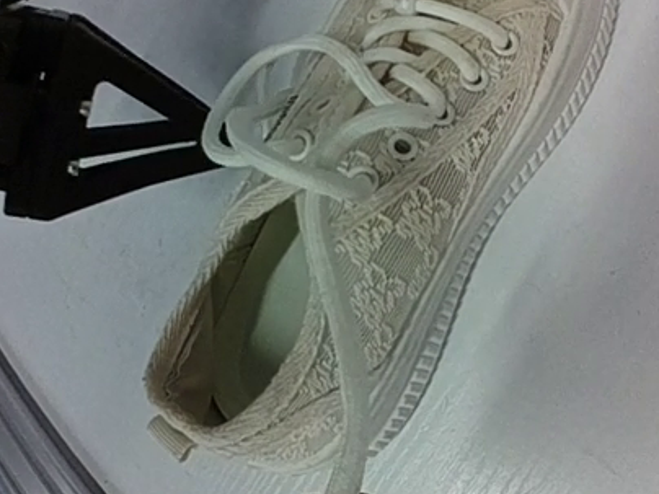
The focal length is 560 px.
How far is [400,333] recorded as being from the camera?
14.9 cm

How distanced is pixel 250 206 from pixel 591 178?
0.122 metres

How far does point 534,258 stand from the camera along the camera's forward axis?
7.67 inches

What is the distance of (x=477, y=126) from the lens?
0.511ft

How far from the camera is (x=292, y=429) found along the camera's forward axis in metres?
0.151

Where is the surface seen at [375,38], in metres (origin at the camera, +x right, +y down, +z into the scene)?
(0.015, -0.067, 0.172)

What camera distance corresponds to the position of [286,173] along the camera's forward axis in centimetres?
14.7

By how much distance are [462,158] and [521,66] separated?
36 millimetres

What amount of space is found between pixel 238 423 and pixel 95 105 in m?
0.243

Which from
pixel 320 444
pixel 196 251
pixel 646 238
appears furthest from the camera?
pixel 196 251

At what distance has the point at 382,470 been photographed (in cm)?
20.9

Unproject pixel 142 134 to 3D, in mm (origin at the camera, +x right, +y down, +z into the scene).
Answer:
(-73, -44, 209)

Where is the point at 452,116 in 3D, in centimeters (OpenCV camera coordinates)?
(3.6, -3.8, 15.8)

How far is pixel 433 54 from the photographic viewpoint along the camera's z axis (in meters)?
0.161

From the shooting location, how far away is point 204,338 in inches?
6.54

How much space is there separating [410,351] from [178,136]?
12.6cm

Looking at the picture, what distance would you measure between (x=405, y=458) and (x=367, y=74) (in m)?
0.141

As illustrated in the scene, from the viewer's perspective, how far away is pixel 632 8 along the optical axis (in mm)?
188

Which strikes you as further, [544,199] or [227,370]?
[544,199]

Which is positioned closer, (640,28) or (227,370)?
(227,370)

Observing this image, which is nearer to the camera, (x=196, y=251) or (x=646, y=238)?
(x=646, y=238)

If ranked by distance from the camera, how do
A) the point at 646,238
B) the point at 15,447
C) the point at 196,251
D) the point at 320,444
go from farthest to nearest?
the point at 15,447, the point at 196,251, the point at 646,238, the point at 320,444

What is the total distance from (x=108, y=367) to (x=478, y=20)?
0.246 m
